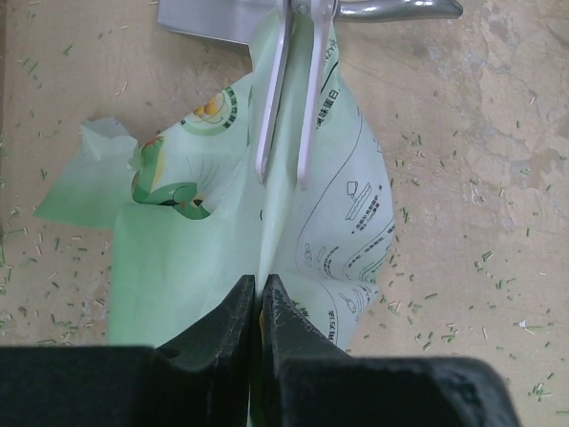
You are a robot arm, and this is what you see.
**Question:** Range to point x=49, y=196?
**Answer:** 29.6 cm

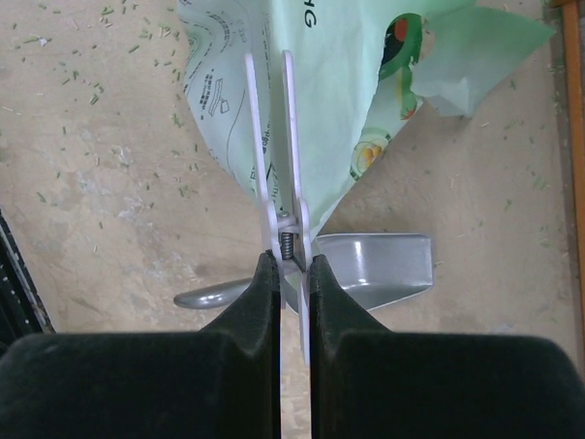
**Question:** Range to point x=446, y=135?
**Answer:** 34.2 cm

